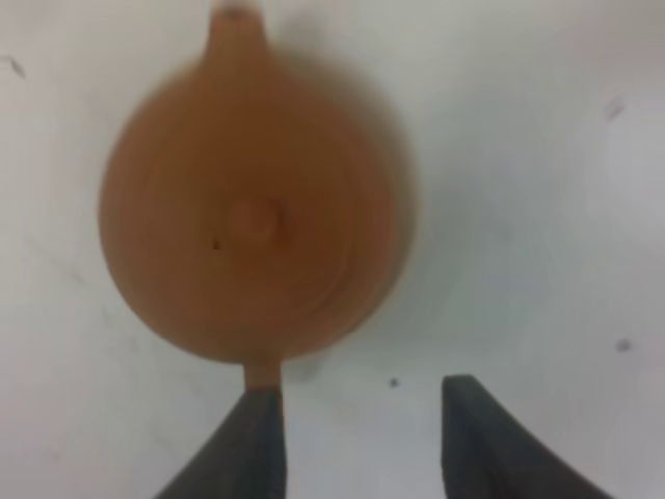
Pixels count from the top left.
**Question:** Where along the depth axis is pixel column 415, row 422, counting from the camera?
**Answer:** 25.9 centimetres

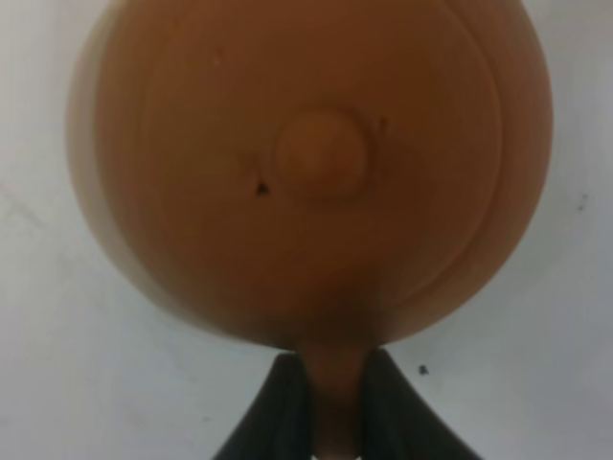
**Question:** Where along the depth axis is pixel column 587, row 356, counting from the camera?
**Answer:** 18.4 centimetres

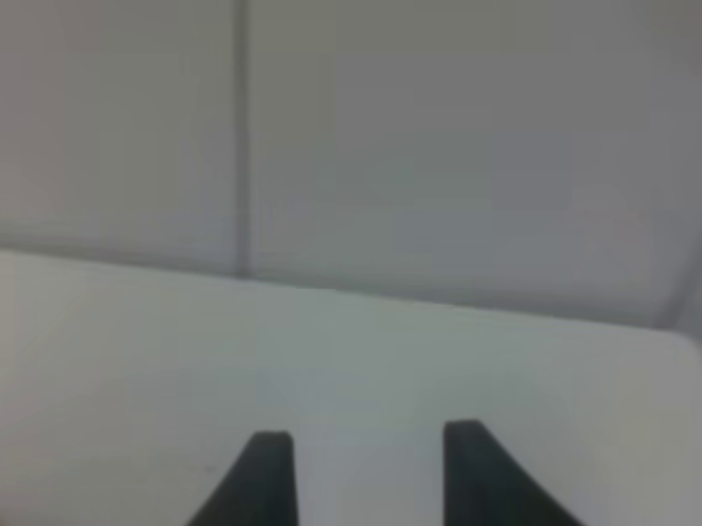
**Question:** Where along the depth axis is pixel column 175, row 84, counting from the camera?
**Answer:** 58.7 centimetres

